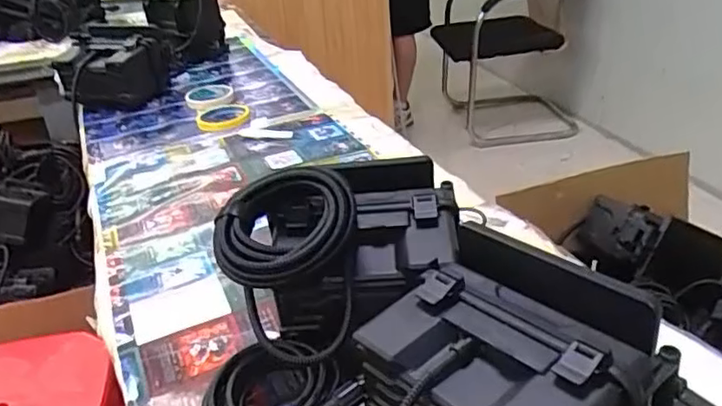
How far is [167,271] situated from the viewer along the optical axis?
66.8 centimetres

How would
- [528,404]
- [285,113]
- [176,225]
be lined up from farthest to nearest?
[285,113], [176,225], [528,404]

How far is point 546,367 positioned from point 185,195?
58.3 cm

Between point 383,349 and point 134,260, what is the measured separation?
1.342 ft

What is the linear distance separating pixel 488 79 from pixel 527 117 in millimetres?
243

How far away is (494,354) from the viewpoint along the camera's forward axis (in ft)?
1.290

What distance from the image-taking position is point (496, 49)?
2486mm

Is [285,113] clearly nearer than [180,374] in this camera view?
No

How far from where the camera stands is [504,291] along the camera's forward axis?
0.436 m

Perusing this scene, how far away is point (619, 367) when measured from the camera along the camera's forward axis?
360 millimetres

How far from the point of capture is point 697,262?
96.4cm

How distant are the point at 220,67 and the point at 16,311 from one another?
2.045ft

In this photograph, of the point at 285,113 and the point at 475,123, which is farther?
the point at 475,123

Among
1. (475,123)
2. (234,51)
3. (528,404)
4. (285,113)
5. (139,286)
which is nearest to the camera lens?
(528,404)

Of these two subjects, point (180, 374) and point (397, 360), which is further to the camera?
point (180, 374)

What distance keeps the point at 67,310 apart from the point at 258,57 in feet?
2.106

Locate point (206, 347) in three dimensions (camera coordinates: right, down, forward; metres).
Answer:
(-0.142, 0.133, 0.566)

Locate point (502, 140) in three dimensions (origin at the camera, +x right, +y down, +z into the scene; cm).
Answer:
(58.6, -26.1, 255.5)

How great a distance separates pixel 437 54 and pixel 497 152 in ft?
2.017

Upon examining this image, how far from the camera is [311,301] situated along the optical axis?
0.521m

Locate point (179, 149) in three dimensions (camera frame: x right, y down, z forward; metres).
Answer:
(-0.280, -0.082, 0.949)

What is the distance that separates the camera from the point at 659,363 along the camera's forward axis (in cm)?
38.1

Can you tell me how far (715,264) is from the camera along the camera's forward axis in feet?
3.196
